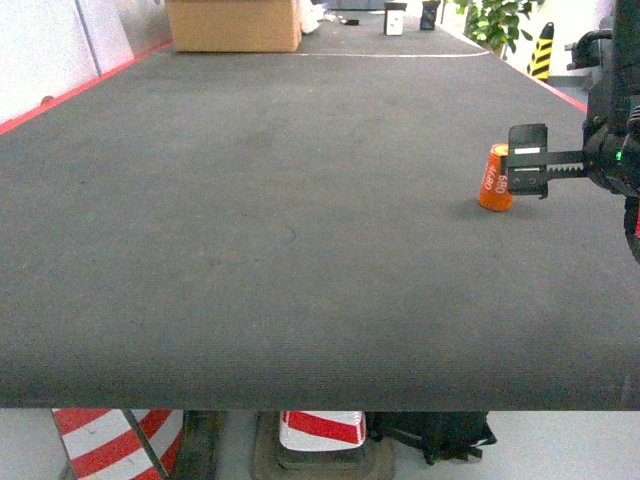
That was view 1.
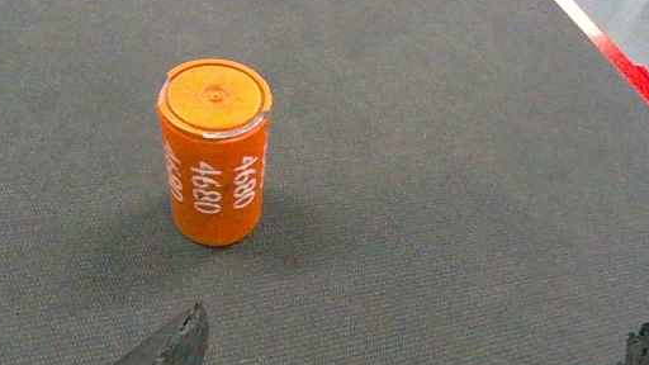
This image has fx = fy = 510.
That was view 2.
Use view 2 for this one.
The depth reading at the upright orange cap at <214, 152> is 183 millimetres.
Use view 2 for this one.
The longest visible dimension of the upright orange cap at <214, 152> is 85 millimetres.
